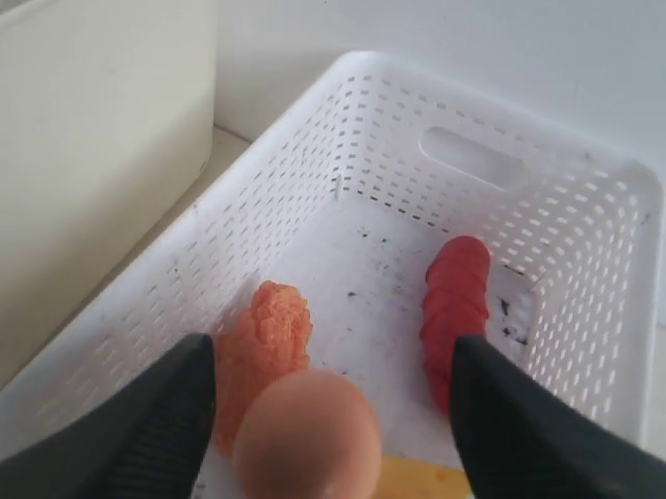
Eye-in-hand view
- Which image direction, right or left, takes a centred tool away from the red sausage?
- left
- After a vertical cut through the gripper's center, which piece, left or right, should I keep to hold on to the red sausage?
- right
